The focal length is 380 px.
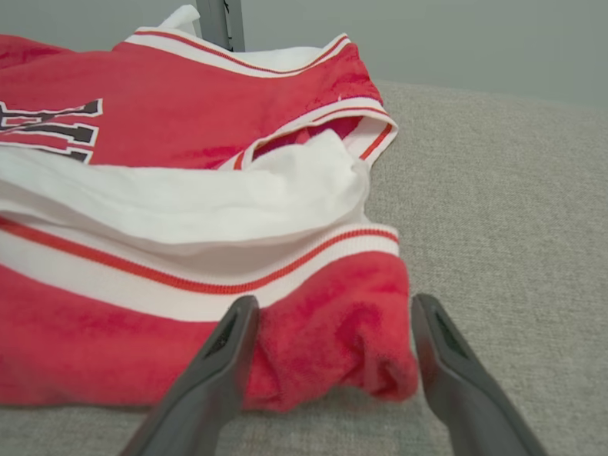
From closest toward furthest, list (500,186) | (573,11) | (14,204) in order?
1. (14,204)
2. (500,186)
3. (573,11)

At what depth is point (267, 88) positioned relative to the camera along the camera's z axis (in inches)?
8.94

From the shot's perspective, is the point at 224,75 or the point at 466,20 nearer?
the point at 224,75

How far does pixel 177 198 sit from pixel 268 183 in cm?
2.8

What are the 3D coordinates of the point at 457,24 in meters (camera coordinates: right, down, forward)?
(0.213, -0.281, 0.541)

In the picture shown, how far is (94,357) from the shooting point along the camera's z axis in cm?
10.1

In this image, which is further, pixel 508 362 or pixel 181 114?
pixel 181 114

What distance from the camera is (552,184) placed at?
191 mm

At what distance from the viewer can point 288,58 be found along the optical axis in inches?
10.05

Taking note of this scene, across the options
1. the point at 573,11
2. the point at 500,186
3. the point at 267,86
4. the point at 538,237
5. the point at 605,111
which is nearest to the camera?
the point at 538,237

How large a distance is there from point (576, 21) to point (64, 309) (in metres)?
0.671

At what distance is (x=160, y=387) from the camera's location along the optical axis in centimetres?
9.8

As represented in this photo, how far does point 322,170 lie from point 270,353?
0.058 meters

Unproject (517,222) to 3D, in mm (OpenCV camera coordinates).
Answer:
(96, -2, 166)

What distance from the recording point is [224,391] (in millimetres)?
75

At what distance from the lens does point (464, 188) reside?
0.598ft

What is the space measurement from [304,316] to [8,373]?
8.1cm

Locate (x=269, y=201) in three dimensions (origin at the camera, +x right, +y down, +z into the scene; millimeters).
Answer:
(-10, -8, 118)

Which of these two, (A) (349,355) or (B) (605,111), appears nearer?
(A) (349,355)

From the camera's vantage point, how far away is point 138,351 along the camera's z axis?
0.102 meters

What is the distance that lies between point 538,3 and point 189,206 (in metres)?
0.599

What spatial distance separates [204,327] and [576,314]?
0.132 meters

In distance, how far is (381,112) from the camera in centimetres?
19.6
